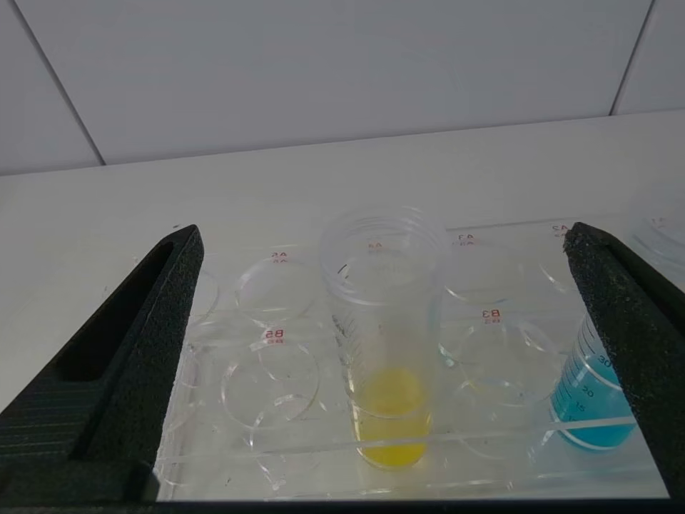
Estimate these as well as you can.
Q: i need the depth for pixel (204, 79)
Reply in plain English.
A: Around 32.0 cm.
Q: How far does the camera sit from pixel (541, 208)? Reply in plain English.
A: Around 29.3 cm.
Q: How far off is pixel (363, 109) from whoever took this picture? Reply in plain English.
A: Its depth is about 34.2 cm.
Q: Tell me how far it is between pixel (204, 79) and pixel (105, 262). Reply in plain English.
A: About 14.0 cm.
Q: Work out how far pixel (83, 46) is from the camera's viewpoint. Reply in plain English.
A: 30.1 cm from the camera.
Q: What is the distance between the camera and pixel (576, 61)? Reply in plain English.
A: Somewhere near 32.1 cm.
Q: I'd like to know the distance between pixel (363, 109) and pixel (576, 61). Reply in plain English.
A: Somewhere around 15.5 cm.
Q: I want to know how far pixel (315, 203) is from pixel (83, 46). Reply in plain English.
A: About 18.2 cm.
